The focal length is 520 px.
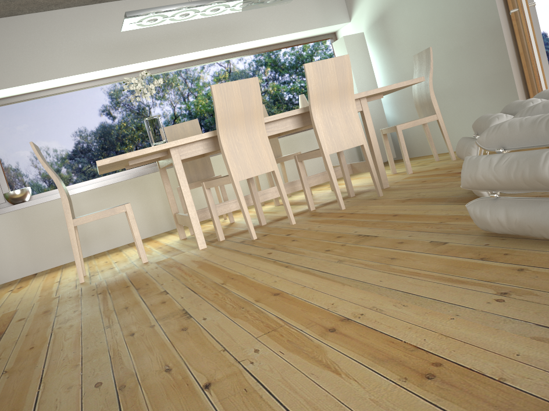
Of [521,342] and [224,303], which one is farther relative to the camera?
[224,303]

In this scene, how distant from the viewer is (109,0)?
17.2 ft

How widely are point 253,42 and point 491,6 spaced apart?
263 cm

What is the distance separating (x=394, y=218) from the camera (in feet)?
8.93

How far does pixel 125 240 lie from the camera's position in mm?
5345

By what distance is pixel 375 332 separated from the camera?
1.32 metres

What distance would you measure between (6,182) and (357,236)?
13.8ft

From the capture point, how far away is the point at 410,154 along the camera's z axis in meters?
6.01

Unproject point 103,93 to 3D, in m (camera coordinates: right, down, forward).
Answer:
(-1.88, -1.24, 5.67)

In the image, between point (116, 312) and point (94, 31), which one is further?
point (94, 31)

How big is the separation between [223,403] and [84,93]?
5.12 meters

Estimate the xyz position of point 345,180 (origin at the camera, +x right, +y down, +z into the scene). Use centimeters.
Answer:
(56, -20, 406)

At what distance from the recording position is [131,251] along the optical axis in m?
4.63

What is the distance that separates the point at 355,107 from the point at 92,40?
3.07 metres

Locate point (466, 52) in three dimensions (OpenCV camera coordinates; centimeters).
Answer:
(180, -144, 479)

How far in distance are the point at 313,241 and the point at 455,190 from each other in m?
0.97

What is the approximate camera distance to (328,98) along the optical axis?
3.53 metres

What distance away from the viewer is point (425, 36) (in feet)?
17.1

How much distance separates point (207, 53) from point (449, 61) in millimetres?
2625

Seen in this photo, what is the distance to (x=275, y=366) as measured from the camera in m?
1.29

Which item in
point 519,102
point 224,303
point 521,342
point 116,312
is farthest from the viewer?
point 519,102

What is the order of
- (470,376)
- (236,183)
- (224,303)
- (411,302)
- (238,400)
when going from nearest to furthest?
(470,376), (238,400), (411,302), (224,303), (236,183)

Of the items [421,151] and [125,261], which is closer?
[125,261]
